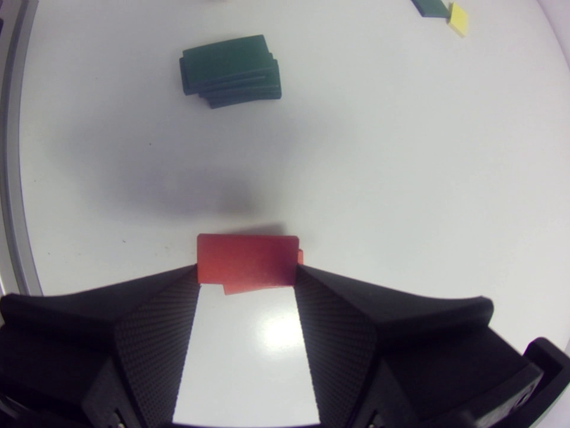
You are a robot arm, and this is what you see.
Query: need distance point column 118, row 201 to point column 53, row 233
A. 1.6 inches
B. 2.4 inches
Result: B.
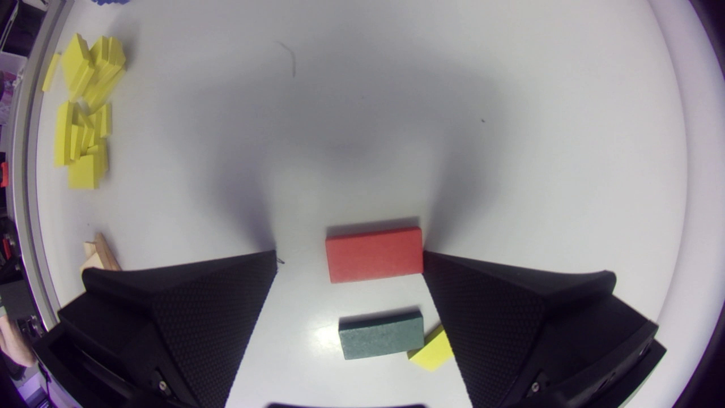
Query: need distance the yellow brick @ column 432, row 349 to the red brick @ column 375, row 254
A. 1.6 inches
B. 2.6 inches
Result: B.
